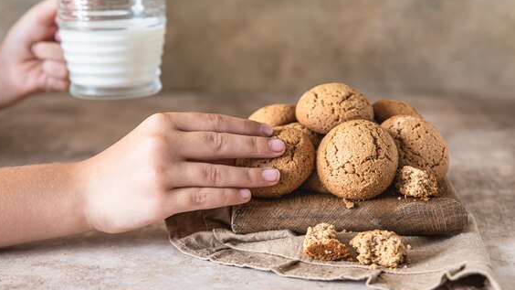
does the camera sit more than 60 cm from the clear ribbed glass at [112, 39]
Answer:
yep
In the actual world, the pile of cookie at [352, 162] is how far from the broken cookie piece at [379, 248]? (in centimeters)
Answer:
6.4 cm
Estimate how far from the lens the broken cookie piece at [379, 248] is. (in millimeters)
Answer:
762 mm
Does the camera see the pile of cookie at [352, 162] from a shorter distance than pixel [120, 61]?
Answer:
yep
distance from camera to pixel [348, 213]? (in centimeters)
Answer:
79.4 cm
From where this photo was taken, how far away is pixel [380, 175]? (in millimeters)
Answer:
791 mm
